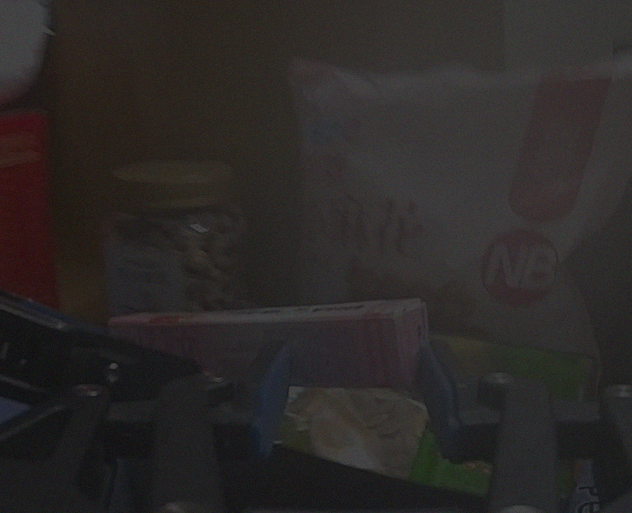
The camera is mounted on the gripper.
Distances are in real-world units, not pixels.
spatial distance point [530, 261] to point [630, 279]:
7.5 centimetres
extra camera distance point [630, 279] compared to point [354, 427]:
9.4 centimetres
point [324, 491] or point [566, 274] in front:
point [324, 491]
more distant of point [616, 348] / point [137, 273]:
point [137, 273]
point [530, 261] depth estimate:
28.5 centimetres
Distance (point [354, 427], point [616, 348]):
19.6 centimetres
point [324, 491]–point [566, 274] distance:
18.0 centimetres
